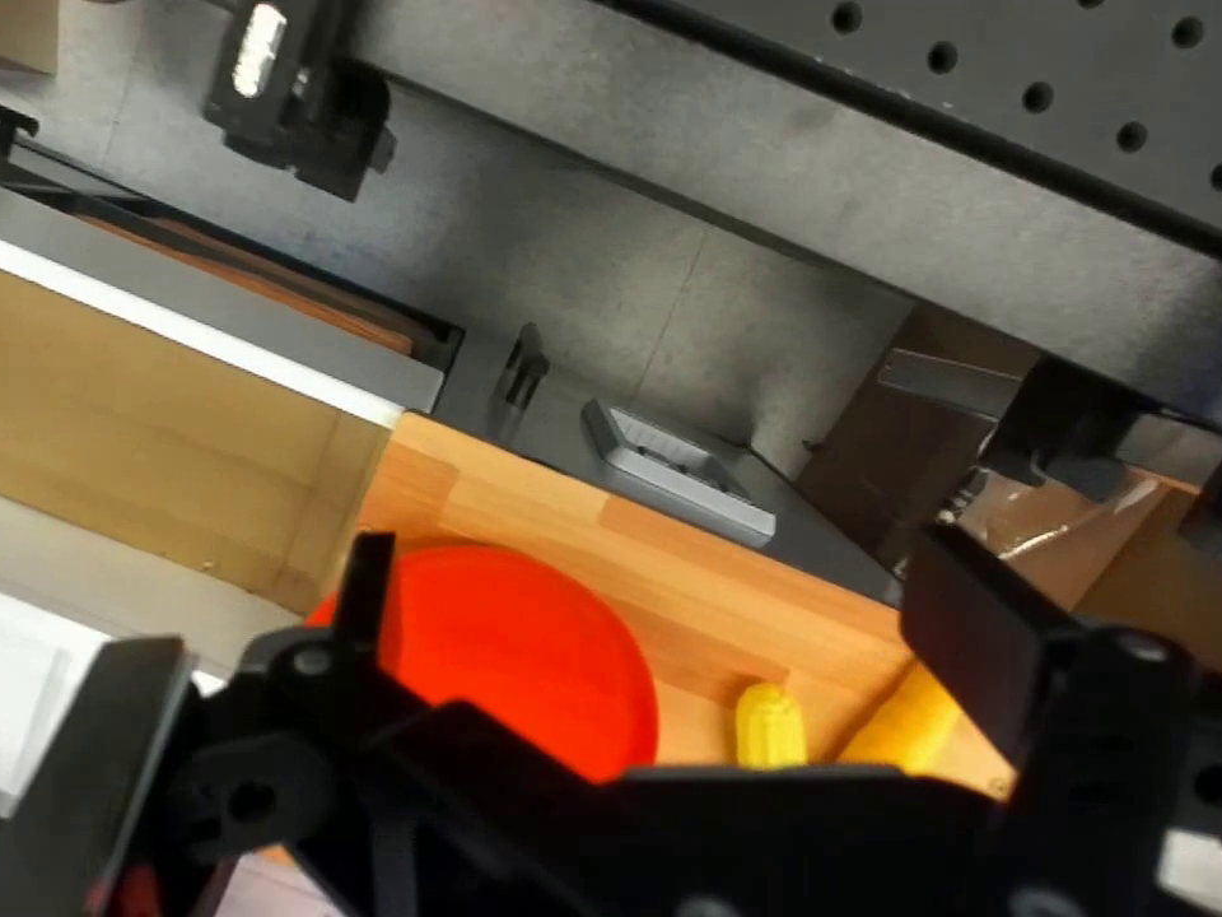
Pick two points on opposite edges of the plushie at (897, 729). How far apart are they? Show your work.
Real size ≈ 3.6 cm
Edge pixels: (875, 711), (936, 762)
Size in the image = √((936 - 875)² + (762 - 711)²) = 80 px
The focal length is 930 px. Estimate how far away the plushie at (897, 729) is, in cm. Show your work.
Distance = focal length · real size / size in the image = 930 · 3.6 / 80 = 41.9 cm
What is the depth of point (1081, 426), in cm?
30.7
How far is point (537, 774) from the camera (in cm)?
8.2
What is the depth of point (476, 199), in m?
1.005
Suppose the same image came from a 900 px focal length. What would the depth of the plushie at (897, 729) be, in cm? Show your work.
Distance = focal length · real size / size in the image = 900 · 3.6 / 80 = 40.5 cm
